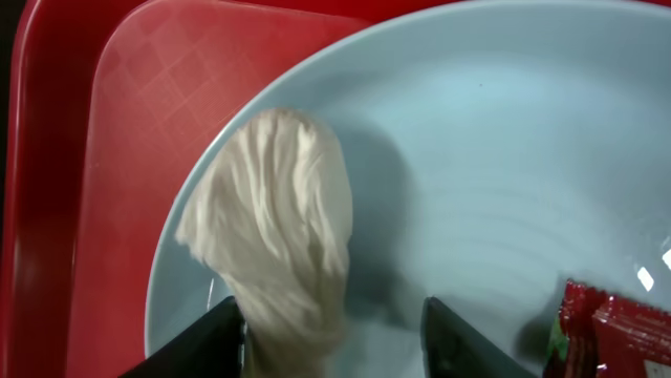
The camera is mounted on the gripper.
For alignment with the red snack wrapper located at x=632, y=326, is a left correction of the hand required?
nope

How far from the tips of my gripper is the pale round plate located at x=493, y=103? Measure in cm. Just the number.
7.0

